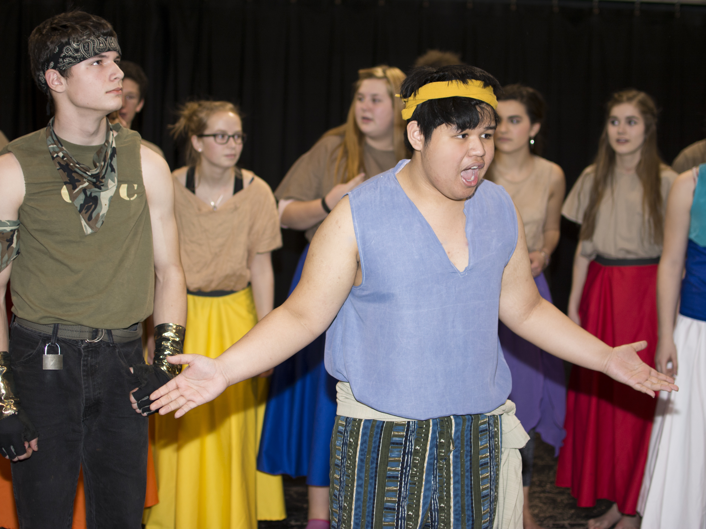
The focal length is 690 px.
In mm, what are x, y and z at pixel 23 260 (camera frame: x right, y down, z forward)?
(-858, -11, 1797)

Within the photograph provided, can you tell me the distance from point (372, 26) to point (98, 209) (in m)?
3.74

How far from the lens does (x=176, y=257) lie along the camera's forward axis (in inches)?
78.8

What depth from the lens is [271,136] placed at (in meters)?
5.13

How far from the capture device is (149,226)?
193 cm

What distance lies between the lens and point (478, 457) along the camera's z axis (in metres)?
1.66

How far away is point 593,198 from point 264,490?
2024 millimetres

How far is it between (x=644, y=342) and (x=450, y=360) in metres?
0.59

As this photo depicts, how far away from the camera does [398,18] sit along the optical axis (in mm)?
5101

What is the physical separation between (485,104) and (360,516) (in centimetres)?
101

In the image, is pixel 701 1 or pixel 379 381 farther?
pixel 701 1

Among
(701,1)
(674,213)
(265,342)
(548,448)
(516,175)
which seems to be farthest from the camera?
(701,1)

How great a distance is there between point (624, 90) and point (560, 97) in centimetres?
165

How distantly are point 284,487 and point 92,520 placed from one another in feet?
5.46

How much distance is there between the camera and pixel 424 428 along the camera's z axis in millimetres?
1611

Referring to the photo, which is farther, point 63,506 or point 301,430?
point 301,430

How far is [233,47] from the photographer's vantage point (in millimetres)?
4997

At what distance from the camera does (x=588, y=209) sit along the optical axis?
326 centimetres

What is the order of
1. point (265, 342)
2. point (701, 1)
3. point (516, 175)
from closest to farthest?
point (265, 342) < point (516, 175) < point (701, 1)

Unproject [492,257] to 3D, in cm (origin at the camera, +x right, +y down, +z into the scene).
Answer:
(34, -2, 166)

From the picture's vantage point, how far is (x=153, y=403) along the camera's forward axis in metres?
1.59

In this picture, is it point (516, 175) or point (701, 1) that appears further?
point (701, 1)

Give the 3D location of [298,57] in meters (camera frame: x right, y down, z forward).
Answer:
(-0.40, -1.52, 5.06)
